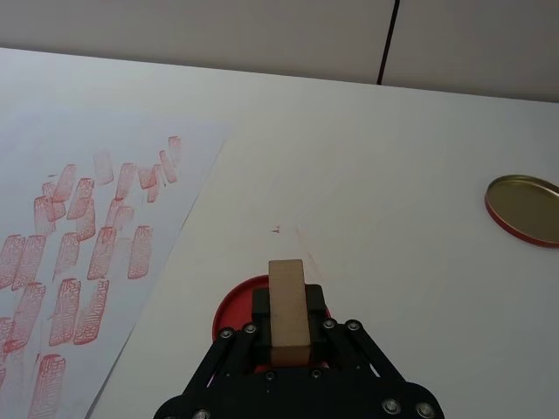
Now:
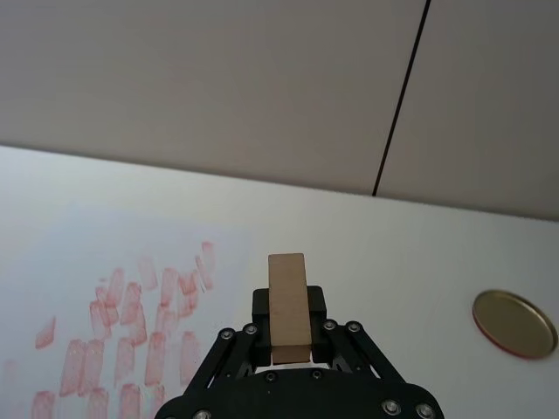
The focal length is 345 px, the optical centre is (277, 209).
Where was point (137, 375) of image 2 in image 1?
[80, 270]
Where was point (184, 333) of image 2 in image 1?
[138, 227]
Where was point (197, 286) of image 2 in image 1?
[159, 181]
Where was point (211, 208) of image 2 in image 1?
[180, 102]
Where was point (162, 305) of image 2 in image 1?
[116, 199]
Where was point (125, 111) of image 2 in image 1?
out of view
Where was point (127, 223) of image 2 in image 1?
[83, 121]
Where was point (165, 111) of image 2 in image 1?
out of view
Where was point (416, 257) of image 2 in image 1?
[419, 145]
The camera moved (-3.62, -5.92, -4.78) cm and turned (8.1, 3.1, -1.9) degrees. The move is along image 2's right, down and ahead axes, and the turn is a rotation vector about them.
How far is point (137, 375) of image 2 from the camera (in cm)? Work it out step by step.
Same point in image 1: (80, 270)
Lens distortion: small
Without the rotation = (80, 270) rotated by (-8.1, -3.1, 1.9) degrees = (44, 318)
Parallax in x = 44 - 137 = -93 px
Pixels from centre = 44 - 277 = -233 px
Depth = (focal length * move right - pixels from centre * move ahead) / parallax = (345 * (-3.62) - (-233) * (-4.78)) / (-93) = (-1248.9 - 1113.74) / (-93) = -2362.64 / (-93) = 25.4 cm
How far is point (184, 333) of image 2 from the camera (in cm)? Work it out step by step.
Same point in image 1: (138, 227)
Lens distortion: small
Without the rotation = (138, 227) rotated by (-8.1, -3.1, 1.9) degrees = (112, 272)
Parallax in x = 112 - 184 = -72 px
Pixels from centre = 112 - 277 = -165 px
Depth = (focal length * move right - pixels from centre * move ahead) / parallax = (345 * (-3.62) - (-165) * (-4.78)) / (-72) = (-1248.9 - 788.7) / (-72) = -2037.6 / (-72) = 28.3 cm
